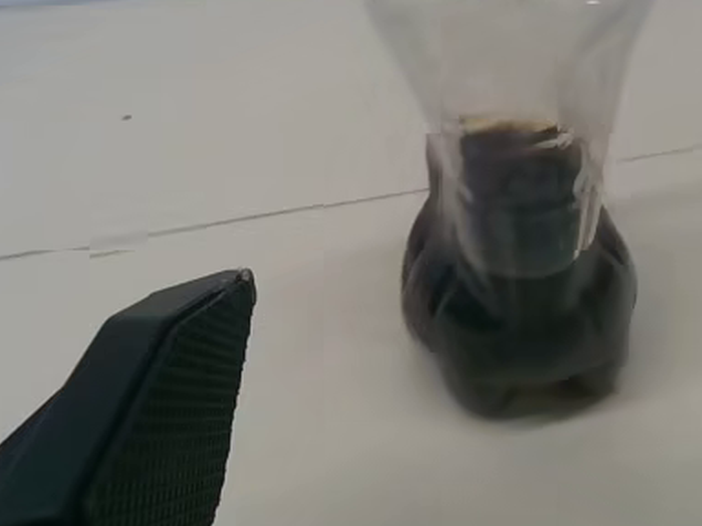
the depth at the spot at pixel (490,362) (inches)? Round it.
approx. 6 in
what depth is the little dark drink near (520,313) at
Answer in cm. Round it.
approx. 15 cm
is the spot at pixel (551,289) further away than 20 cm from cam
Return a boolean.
false
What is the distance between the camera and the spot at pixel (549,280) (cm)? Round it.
approx. 15 cm
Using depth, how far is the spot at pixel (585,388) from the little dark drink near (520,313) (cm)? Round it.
approx. 3 cm
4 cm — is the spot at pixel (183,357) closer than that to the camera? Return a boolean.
false
